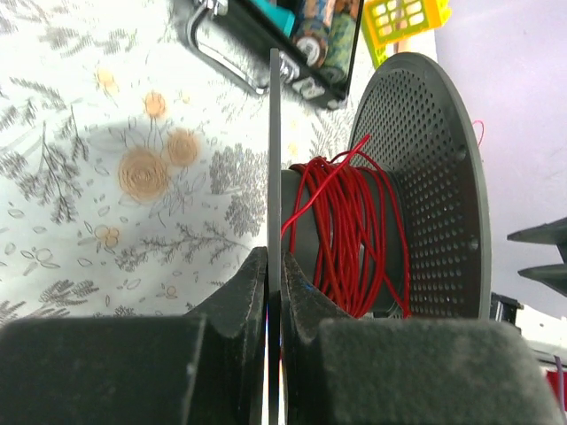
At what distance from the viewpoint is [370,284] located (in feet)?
0.537

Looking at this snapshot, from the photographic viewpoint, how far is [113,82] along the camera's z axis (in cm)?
24.3

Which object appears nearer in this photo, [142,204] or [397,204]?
[397,204]

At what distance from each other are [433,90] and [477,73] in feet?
2.475

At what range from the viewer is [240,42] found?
12.98 inches

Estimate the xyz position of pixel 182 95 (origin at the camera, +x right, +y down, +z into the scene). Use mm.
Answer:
(-77, -99, 285)

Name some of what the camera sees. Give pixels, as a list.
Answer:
- red wire (350, 226)

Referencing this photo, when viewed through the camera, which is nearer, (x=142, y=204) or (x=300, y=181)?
(x=300, y=181)

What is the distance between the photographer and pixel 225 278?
1.041 ft

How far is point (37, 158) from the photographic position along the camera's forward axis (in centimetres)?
21.0

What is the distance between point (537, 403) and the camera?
3.0cm

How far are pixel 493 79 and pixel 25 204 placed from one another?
85.7 cm

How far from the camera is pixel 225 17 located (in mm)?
297

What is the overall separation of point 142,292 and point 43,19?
19.0 centimetres

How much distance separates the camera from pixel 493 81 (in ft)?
2.409

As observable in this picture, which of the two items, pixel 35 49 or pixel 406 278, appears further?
pixel 35 49

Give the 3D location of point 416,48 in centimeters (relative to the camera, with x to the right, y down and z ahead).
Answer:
(26.9, -32.1, 65.9)

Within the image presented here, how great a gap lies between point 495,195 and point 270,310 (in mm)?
890
